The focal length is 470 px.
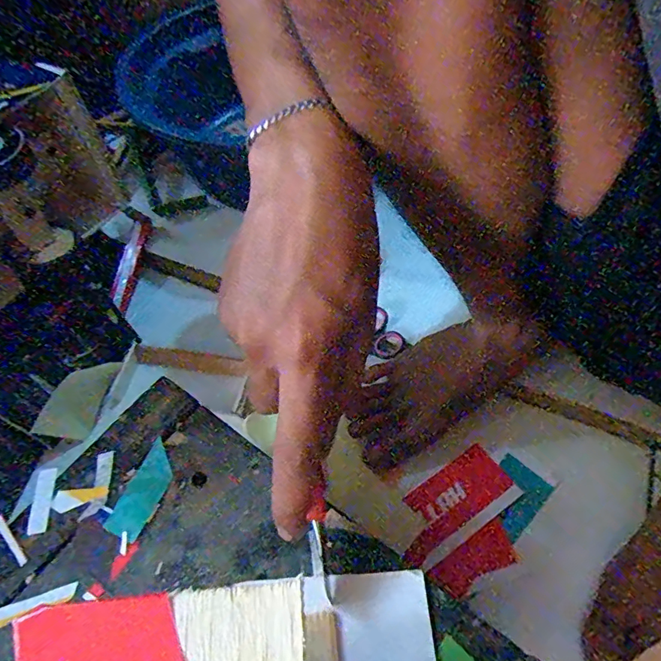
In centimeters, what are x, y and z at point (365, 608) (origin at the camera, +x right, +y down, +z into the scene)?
(1.6, 12.8, 21.6)

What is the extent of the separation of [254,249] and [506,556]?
36.2 cm

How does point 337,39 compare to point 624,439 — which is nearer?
point 337,39

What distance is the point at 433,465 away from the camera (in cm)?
44.8

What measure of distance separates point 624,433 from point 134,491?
431 millimetres

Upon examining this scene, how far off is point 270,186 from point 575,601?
1.337 ft

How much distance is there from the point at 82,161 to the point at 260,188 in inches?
11.26

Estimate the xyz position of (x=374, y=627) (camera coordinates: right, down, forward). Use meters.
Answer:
(0.020, 0.134, 0.212)

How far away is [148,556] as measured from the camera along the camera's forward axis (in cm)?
23.1

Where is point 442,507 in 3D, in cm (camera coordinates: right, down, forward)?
(10.4, 16.4, 43.3)

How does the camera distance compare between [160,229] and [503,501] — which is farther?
[160,229]

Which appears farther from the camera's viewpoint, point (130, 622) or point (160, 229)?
point (160, 229)

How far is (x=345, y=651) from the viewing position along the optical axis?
20.8 cm

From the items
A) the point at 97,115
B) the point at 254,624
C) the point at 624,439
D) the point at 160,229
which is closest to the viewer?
the point at 254,624

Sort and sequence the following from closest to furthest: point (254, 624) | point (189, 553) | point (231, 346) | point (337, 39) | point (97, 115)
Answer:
1. point (254, 624)
2. point (337, 39)
3. point (189, 553)
4. point (97, 115)
5. point (231, 346)

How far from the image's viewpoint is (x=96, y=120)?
39.9 centimetres

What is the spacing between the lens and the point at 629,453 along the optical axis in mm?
438

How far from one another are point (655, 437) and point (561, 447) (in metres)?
0.082

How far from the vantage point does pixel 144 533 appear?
9.32 inches

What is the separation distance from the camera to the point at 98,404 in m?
0.480

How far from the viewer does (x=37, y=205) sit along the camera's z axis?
39.9 centimetres

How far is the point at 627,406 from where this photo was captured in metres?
0.446

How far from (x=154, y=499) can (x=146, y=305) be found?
35.2 centimetres
